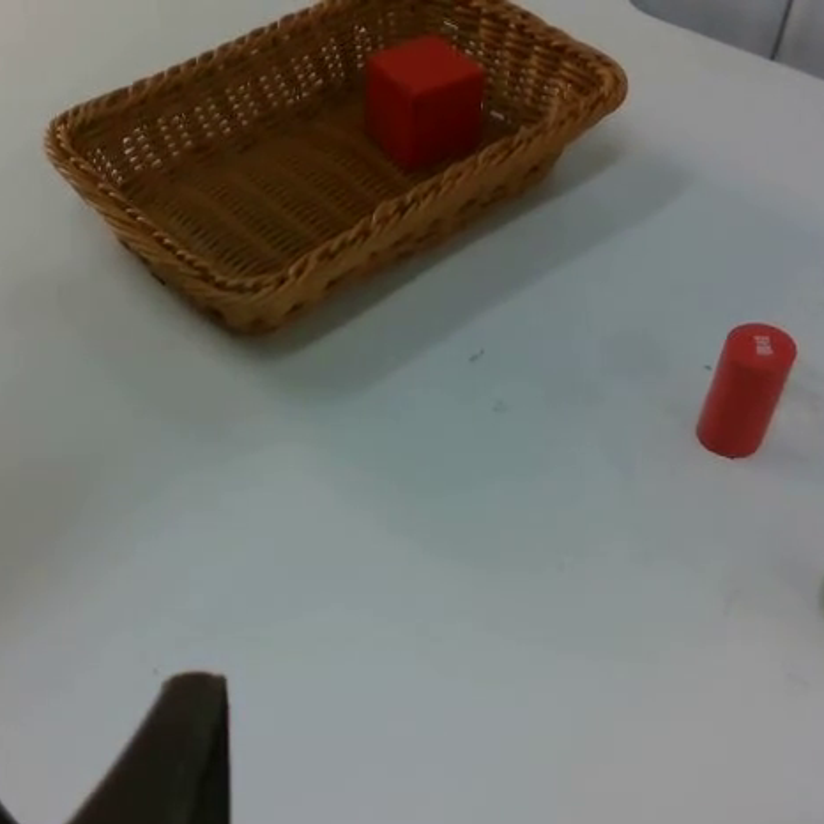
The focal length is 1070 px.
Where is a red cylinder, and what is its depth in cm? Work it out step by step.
Position in the image: (755, 363)
Edge pixels: (722, 455), (769, 325)
Span in pixels = √((769 − 722)² + (455 − 325)²) = 138 px
Actual span ≈ 6.5 cm
Distance from the camera = focal length × actual span ÷ span in pixels = 1070 × 6.5 ÷ 138 = 50.4 cm
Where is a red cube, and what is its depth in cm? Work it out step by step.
Position in the image: (425, 87)
Edge pixels: (425, 38), (425, 167)
Span in pixels = 167 − 38 = 129 px
Actual span ≈ 7.5 cm
Distance from the camera = focal length × actual span ÷ span in pixels = 1070 × 7.5 ÷ 129 = 62.2 cm
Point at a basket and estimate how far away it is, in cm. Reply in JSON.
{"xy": [232, 167], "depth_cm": 66.4}
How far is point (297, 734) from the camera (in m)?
0.424
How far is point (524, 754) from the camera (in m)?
0.414
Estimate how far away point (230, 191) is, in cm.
64.7
